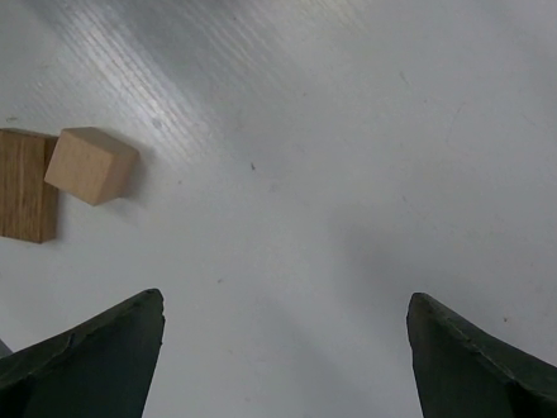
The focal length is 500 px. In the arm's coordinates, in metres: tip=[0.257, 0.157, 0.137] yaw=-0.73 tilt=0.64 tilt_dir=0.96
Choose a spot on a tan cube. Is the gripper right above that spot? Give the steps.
Tan cube: at (93, 164)
Going straight down, the gripper lands at: (314, 219)
Offset right in the picture ≈ -0.108 m
Offset up in the picture ≈ 0.032 m
Picture right, in the arm's axes = (cos(yaw), sin(yaw)) = (cos(-0.73), sin(-0.73)) = (0.745, -0.667)
Picture up, in the arm's axes = (-sin(yaw), cos(yaw)) = (0.667, 0.745)
Move = offset right · picture right + offset up · picture up = -0.108 · (0.745, -0.667) + 0.032 · (0.667, 0.745) = (-0.059, 0.096) m
Target = tip + move = (0.257, 0.157) + (-0.059, 0.096) = (0.198, 0.253) m
Length of the move = √((-0.059)² + 0.096²) = 0.113 m
Lined up (within 0.02 m)? 0.113 ≥ 0.02, so no
